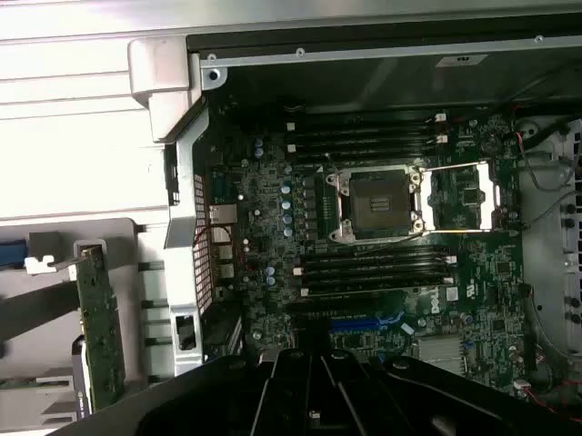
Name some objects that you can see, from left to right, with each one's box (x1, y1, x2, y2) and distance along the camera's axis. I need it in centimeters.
1. open metal computer case: [127, 12, 582, 416], 35.2 cm
2. green computer motherboard: [206, 111, 528, 392], 35.3 cm
3. blue plastic part: [330, 312, 405, 333], 35.2 cm

